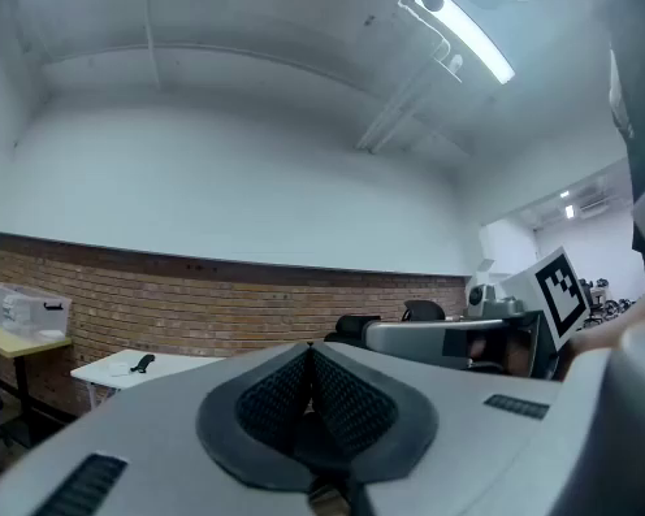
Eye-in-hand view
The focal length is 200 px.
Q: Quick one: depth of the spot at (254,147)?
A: 4.8 ft
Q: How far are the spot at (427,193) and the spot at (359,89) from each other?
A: 4.9 ft
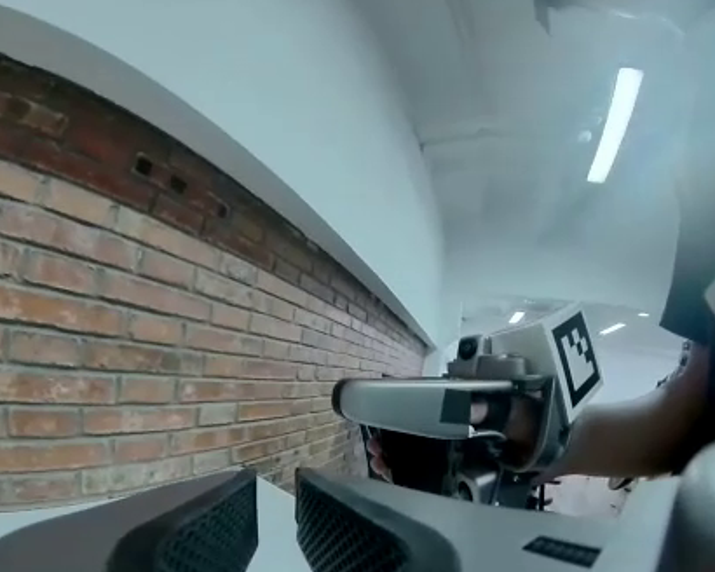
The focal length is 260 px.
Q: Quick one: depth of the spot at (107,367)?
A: 0.9 ft
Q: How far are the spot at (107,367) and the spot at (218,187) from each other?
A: 1.4 ft
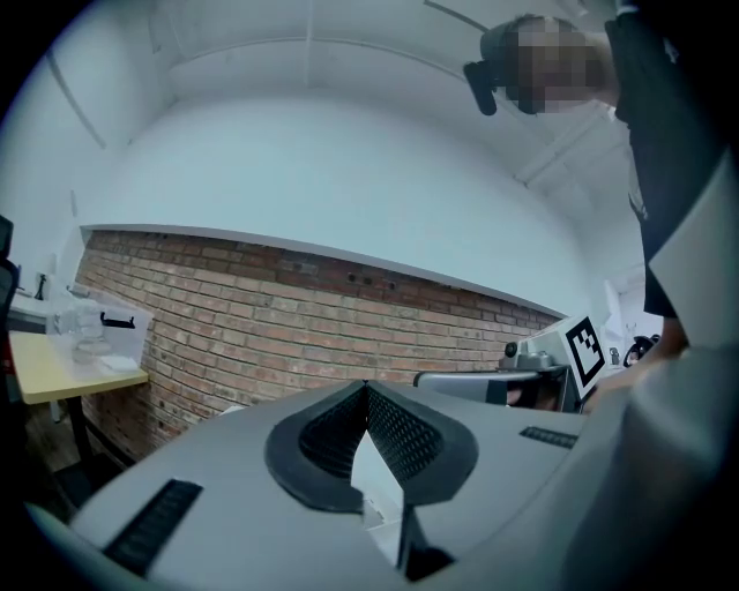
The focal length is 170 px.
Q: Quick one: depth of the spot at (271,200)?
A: 2.0 ft
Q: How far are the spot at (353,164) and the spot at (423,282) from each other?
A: 2.3 ft
